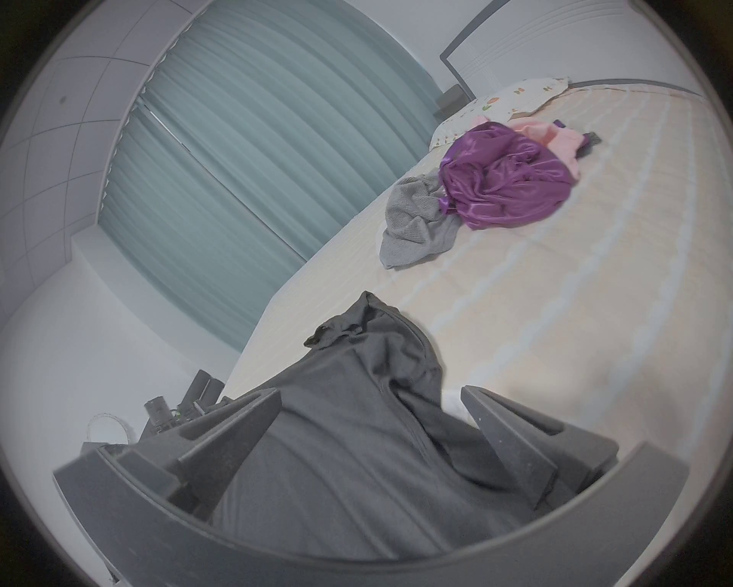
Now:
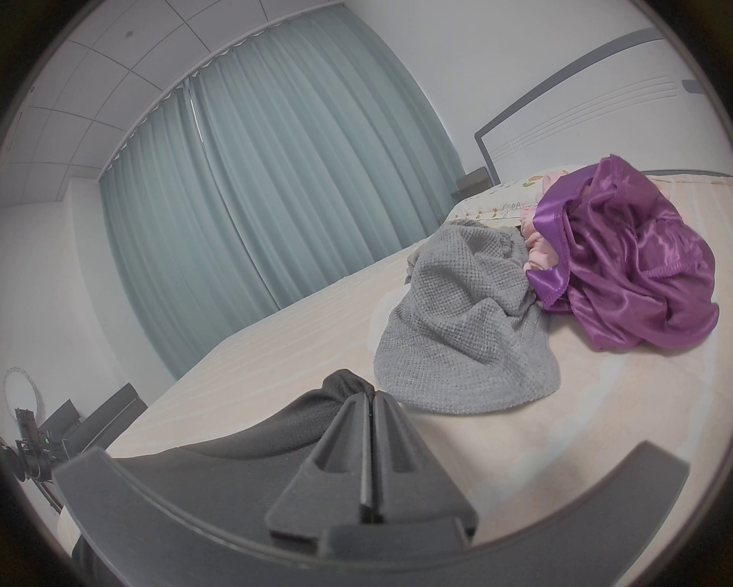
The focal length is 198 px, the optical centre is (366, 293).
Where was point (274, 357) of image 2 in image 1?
[324, 284]
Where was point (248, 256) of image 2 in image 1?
[265, 225]
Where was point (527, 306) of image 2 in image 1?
[443, 215]
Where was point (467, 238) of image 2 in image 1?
[405, 190]
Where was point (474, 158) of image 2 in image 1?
[446, 78]
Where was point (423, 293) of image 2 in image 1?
[390, 220]
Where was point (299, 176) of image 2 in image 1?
[285, 140]
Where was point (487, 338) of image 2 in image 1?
[418, 233]
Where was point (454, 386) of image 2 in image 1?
[408, 254]
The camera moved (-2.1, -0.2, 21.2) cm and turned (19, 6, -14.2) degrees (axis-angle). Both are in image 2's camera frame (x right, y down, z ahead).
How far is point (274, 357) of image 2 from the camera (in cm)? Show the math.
Same point in image 1: (324, 284)
Lens distortion: too large to triangulate
Depth by eye ≈ 38.6 cm
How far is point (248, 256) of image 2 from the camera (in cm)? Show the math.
Same point in image 1: (265, 225)
Lens distortion: too large to triangulate
Depth by eye ≈ 133.3 cm
